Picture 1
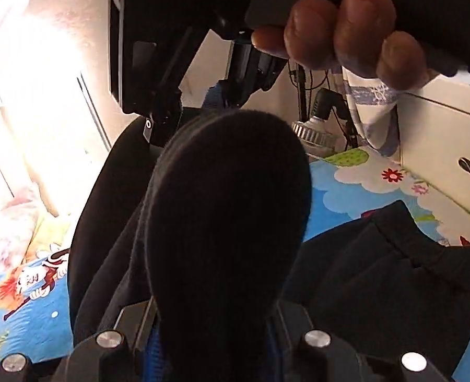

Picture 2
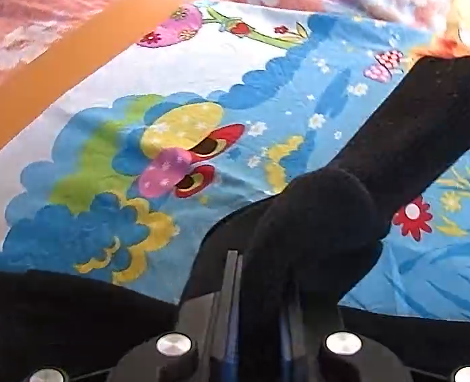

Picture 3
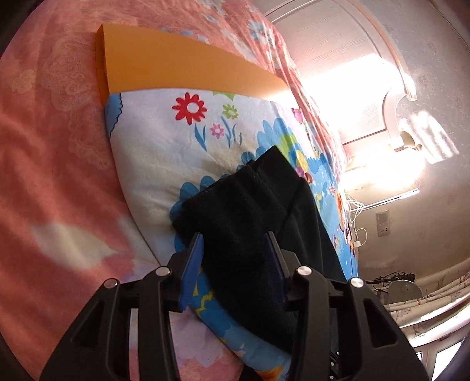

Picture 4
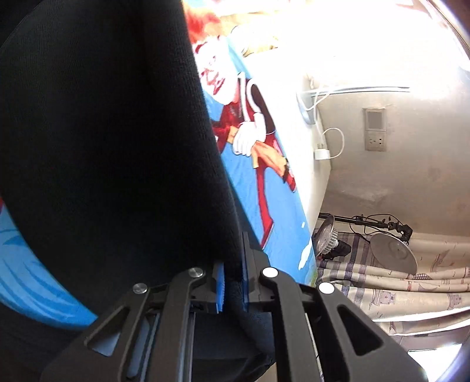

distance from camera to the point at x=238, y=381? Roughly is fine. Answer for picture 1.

81 mm

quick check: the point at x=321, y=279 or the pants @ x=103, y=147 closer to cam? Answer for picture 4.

The pants @ x=103, y=147

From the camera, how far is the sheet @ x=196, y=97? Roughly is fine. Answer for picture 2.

412 mm

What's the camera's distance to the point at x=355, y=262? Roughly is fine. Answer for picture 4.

597 mm

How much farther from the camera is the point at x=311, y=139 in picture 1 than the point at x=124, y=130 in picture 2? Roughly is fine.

301 mm

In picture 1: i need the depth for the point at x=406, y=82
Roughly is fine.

78 mm

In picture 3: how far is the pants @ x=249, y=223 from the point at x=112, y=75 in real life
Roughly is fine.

186 mm

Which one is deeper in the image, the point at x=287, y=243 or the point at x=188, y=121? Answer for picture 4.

The point at x=287, y=243

